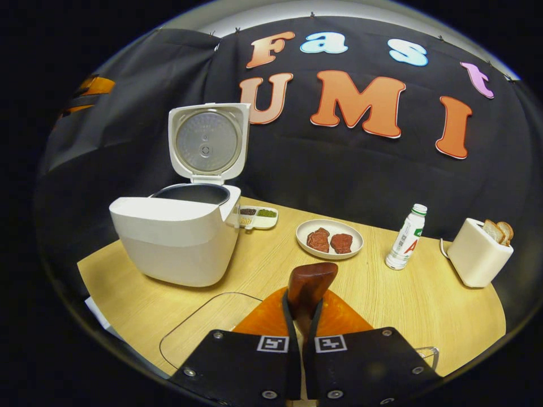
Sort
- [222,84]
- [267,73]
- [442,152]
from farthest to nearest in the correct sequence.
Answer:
1. [222,84]
2. [267,73]
3. [442,152]

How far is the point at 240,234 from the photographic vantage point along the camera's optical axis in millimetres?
548

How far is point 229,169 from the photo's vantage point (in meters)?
0.484

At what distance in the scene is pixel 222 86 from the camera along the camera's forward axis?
2.745ft

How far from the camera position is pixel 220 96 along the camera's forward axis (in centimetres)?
86.3

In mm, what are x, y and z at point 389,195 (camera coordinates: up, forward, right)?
(41, 613, 467)

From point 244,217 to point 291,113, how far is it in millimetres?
544

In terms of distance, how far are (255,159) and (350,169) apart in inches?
18.02

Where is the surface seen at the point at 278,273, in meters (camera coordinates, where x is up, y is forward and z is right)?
(-0.177, 0.380, 0.012)

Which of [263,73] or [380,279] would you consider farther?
[263,73]

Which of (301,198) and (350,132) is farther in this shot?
(301,198)

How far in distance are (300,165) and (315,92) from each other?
1.254 ft

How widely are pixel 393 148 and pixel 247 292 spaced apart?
0.716 metres

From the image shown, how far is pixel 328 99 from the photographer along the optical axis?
1.995 ft

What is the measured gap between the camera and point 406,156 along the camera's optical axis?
531mm

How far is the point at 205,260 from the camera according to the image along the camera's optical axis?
268 millimetres

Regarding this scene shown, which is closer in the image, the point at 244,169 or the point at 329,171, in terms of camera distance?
the point at 329,171

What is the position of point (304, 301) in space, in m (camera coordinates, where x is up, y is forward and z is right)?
(-0.070, 0.097, 0.018)

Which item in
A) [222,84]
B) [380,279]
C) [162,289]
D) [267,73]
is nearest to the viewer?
[162,289]

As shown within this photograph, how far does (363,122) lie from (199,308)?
0.817 meters

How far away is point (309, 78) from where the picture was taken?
0.609m

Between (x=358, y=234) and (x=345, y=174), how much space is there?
303mm

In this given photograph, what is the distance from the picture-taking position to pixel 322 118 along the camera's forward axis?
653mm
